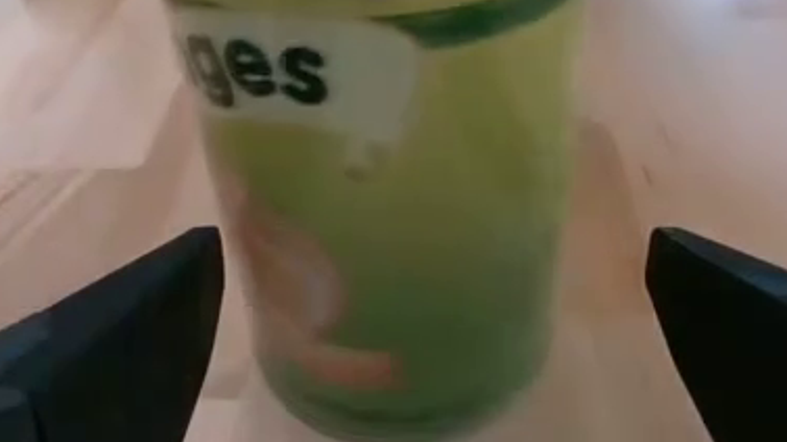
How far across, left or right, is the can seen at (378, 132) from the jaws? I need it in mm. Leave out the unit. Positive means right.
-11
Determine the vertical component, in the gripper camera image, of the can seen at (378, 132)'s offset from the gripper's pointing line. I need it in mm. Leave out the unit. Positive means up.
+26
